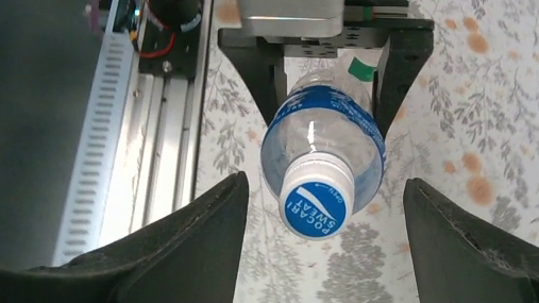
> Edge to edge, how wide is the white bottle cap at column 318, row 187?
0.029 m.
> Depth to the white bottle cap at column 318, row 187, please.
0.161 m.
